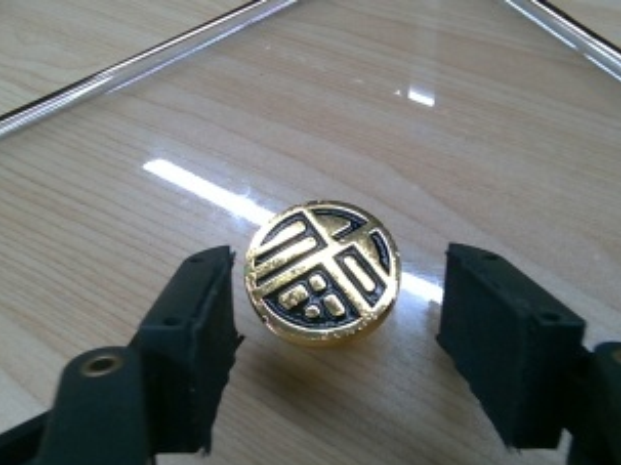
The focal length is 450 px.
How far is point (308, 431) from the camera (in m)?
0.104
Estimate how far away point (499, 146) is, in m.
0.138
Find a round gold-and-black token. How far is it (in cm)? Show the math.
Position in the image: (324, 271)
Opposite edges: (248, 294), (395, 250)
Size in pixels = sqrt((395 - 248)**2 + (294 - 250)**2) = 153 px
Physical size ~ 3.1 cm
Distance from the camera = focal length * physical size / size in pixels = 450 * 3.1 / 153 = 9.1 cm
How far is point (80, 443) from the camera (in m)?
0.049
